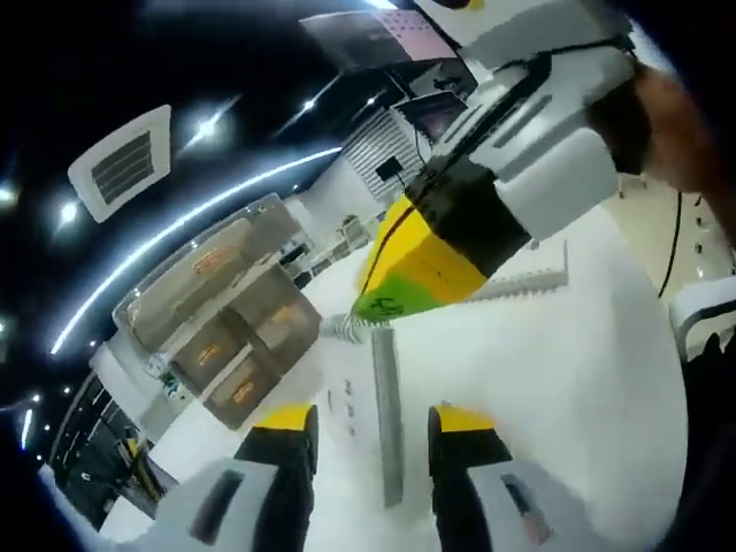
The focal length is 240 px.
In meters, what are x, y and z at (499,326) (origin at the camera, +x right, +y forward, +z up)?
(0.093, 0.159, -0.025)

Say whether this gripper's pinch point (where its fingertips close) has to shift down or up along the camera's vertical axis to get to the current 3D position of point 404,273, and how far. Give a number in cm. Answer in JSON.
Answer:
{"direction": "up", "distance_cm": 5.6}

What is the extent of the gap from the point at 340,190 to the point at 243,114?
3.562 meters

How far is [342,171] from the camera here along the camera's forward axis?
521.4 cm

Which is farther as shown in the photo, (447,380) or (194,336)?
(194,336)

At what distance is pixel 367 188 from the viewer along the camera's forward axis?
5198mm

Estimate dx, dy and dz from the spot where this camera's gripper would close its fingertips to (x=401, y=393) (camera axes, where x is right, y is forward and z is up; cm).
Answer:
(2.4, 4.3, -2.5)

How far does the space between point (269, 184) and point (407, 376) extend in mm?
5368

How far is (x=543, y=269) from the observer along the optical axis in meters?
0.154

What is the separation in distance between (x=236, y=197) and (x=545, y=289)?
500.5 cm

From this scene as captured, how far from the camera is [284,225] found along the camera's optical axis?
0.252m

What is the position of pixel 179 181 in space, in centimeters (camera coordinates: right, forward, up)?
(-252.1, 216.4, 145.0)

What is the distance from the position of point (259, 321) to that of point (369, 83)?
175.25 inches

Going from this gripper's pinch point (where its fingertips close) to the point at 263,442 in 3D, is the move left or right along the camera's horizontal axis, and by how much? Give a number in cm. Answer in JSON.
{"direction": "left", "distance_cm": 3.8}

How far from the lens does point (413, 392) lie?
0.161 meters

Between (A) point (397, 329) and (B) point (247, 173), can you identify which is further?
(B) point (247, 173)

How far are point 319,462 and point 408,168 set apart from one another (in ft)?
17.154

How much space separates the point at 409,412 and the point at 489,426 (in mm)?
76

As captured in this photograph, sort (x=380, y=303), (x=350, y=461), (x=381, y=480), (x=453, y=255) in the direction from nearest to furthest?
(x=453, y=255), (x=380, y=303), (x=381, y=480), (x=350, y=461)

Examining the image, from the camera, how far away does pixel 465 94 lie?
1.231 metres

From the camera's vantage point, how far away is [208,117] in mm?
1632

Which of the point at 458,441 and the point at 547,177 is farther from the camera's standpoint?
the point at 458,441

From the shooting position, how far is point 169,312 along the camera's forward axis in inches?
6.38

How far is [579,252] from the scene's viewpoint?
0.494 feet

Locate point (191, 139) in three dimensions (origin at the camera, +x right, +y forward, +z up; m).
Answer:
(-2.037, 1.731, 1.712)

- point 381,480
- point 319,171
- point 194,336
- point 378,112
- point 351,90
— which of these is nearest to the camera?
point 381,480

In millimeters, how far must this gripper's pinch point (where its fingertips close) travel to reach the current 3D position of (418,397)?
51
